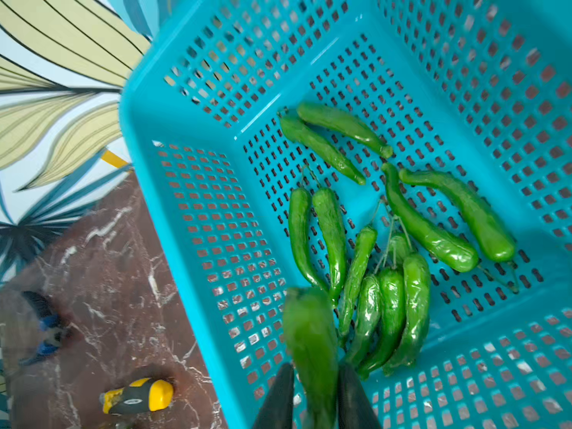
**Which of the pepper at x=448, y=246 or the yellow-and-black tool handle would a ball rolled straight from the camera at constant speed take longer to hit, if aimed at each in turn?**
the yellow-and-black tool handle

**If this photo were flipped left-to-right, would the yellow-and-black tool handle appear to the left or right of the pepper at x=448, y=246?**
right

**Suppose a toss meant for the pepper at x=448, y=246 hit the yellow-and-black tool handle instead. Did it go wide to the left or right of the target, as seen by the camera?**
left

**Would the teal basket at x=512, y=94 sit on the right once the photo is rotated through 180 degrees?**
no

**Suppose a depth-based mist overlay is applied to the picture. Which of the yellow-and-black tool handle or the pepper at x=448, y=246 would be hidden less by the mist?**
the pepper

